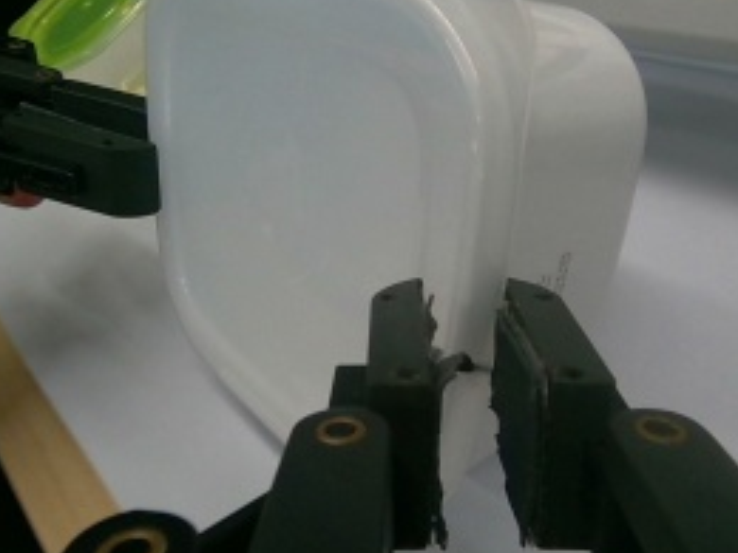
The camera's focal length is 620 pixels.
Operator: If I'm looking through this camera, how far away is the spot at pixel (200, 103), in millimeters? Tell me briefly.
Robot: Around 179 millimetres.
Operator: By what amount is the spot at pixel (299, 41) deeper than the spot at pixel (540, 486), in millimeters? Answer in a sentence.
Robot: It's 60 millimetres deeper.
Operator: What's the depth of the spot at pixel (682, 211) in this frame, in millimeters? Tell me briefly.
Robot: Maybe 184 millimetres.
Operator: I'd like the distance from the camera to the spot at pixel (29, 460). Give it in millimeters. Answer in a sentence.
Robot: It's roughly 267 millimetres from the lens.
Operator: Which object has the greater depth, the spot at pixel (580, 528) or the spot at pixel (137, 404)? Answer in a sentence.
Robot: The spot at pixel (137, 404) is farther.
